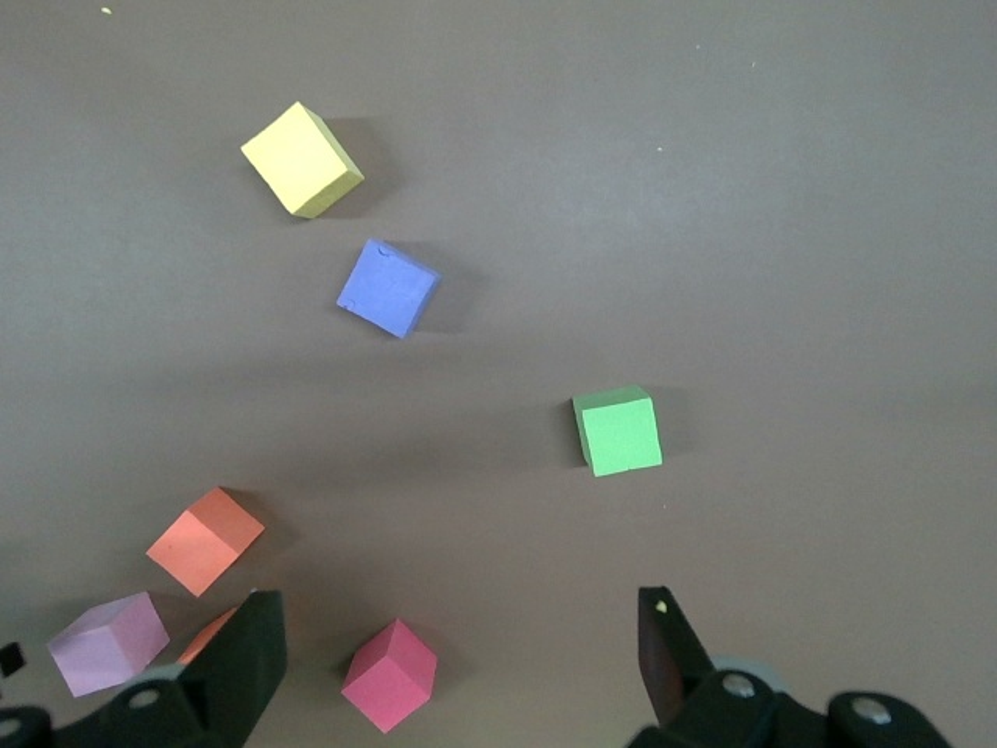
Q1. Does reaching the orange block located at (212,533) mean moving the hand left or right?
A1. left

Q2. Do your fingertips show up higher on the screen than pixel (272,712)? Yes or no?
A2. yes

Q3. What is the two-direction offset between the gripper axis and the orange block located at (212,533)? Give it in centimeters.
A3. left: 23.9 cm and down: 11.9 cm

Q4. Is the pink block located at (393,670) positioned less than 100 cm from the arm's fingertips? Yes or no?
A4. yes

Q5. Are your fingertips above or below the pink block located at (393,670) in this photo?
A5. above

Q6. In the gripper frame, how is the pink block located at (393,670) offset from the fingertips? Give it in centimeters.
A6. left: 8.5 cm, down: 25.2 cm and forward: 35.7 cm

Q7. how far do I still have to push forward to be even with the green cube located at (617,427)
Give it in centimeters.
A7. 34.0 cm

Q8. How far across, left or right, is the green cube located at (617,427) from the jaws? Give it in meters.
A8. right: 0.111 m

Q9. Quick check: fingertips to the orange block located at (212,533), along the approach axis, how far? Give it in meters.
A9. 0.351 m

